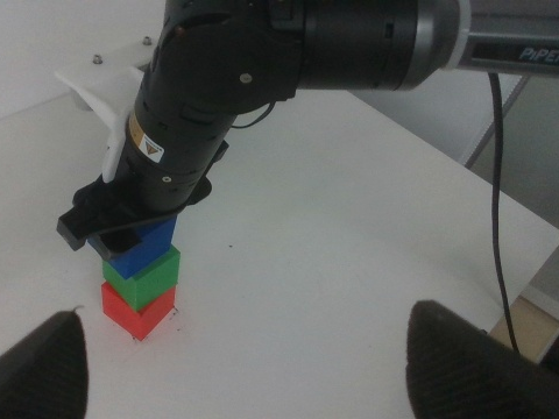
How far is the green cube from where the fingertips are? Around 33.9 centimeters, I'd say.
